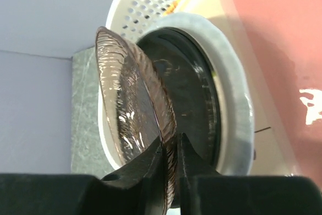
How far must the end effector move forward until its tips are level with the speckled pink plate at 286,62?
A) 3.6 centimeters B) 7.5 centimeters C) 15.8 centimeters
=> A)
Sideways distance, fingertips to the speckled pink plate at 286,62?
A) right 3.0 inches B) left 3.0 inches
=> A)
